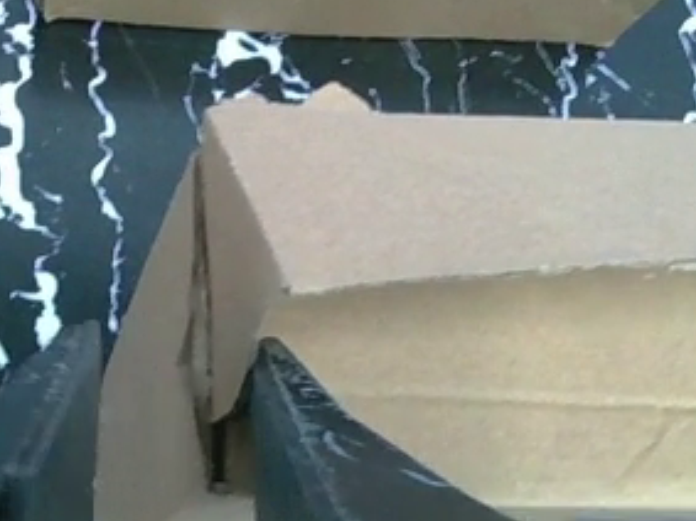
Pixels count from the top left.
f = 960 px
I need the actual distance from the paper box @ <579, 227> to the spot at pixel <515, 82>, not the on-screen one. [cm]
It's about 28.9 centimetres.
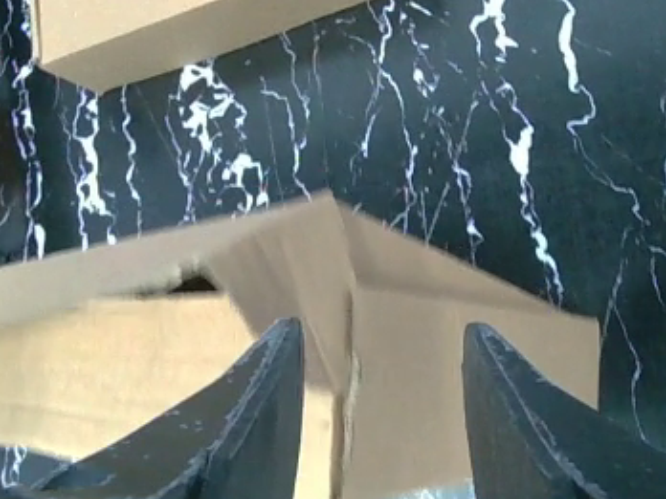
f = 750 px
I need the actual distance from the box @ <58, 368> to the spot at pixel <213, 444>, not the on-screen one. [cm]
It's about 24.6 centimetres.
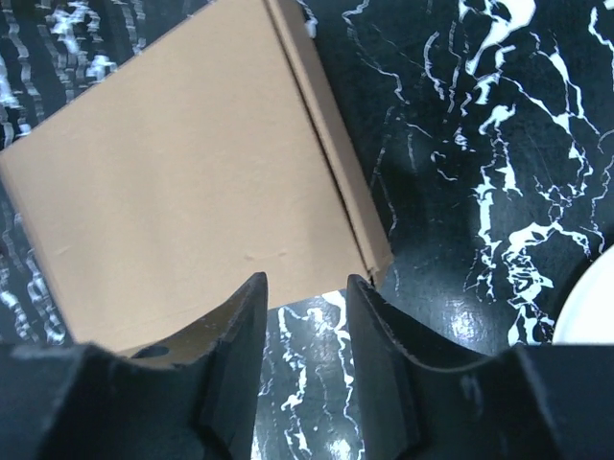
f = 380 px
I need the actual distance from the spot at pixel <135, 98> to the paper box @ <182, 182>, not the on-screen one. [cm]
It's about 6.4 centimetres.
